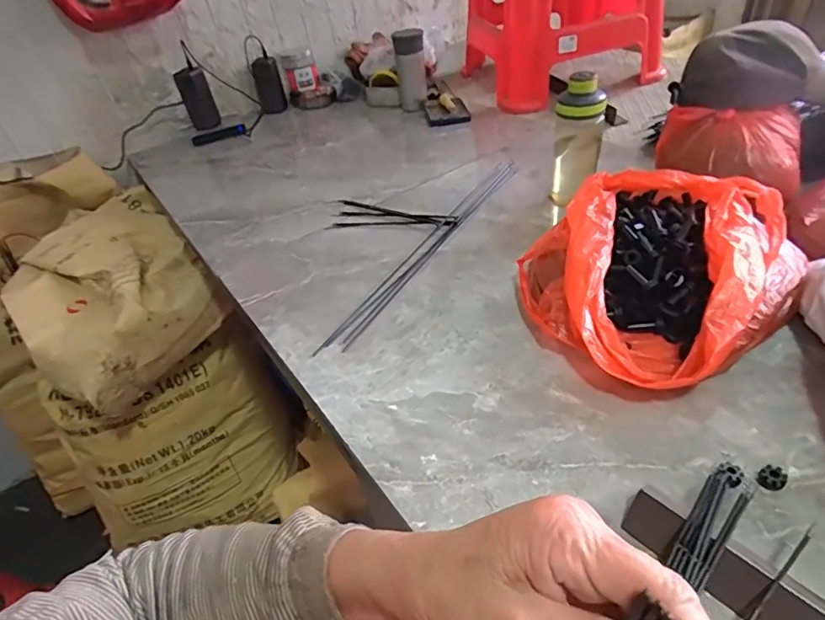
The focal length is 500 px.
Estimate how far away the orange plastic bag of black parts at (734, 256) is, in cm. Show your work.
Endpoints: (517, 271), (806, 271)
Actual span ≈ 34.2 cm
Span in the image = 806 - 517 = 289 px
Distance = focal length × actual span / span in the image = 500 × 34.2 / 289 = 59.2 cm
